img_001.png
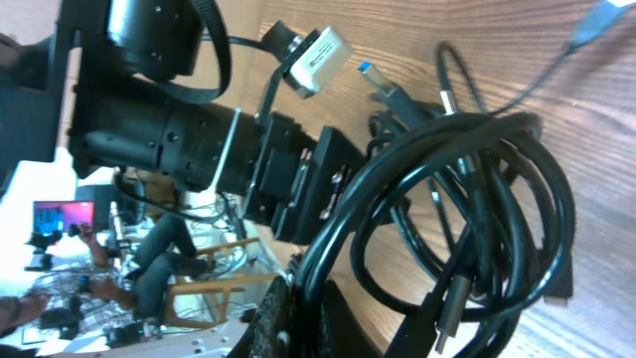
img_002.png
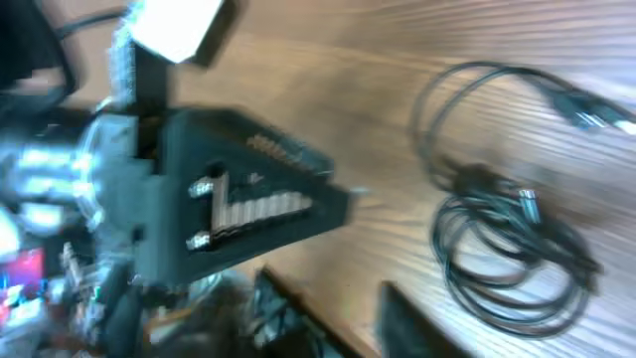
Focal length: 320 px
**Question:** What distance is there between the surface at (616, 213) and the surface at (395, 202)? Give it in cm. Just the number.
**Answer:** 18.4

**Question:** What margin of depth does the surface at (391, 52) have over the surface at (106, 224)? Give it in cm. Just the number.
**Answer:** 22.1

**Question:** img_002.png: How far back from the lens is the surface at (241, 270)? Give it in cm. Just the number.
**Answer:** 61.4

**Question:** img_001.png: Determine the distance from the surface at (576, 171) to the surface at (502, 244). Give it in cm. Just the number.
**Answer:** 22.7

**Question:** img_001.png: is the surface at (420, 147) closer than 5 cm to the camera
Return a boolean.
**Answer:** False

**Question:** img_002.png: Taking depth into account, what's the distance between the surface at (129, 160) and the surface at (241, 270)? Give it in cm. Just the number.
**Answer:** 52.7

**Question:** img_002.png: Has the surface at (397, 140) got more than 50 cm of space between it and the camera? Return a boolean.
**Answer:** False

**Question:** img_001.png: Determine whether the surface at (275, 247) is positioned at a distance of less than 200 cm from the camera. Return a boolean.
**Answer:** True

